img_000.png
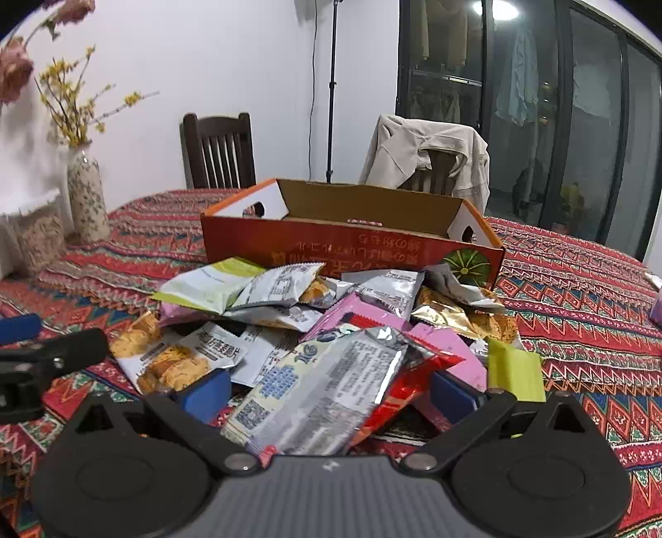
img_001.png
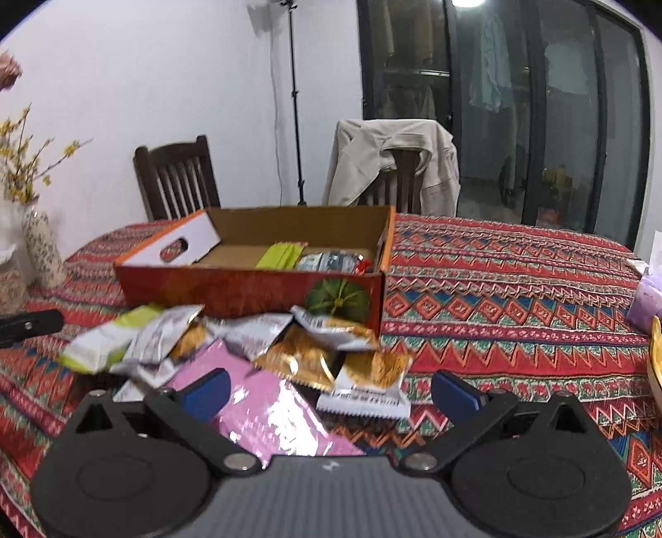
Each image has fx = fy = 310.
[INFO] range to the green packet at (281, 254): 0.406 meters.
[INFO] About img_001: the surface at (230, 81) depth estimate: 1.154 meters.
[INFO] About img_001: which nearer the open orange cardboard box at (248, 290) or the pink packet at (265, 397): The pink packet.
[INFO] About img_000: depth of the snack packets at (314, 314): 0.249 meters.
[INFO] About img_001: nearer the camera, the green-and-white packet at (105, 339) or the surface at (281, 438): The surface at (281, 438).
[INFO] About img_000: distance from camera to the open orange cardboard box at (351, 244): 0.303 meters.
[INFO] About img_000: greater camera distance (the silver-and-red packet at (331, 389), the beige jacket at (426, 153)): The beige jacket.
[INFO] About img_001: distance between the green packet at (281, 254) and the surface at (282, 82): 1.596 meters.
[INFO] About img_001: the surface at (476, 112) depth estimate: 1.654 meters.
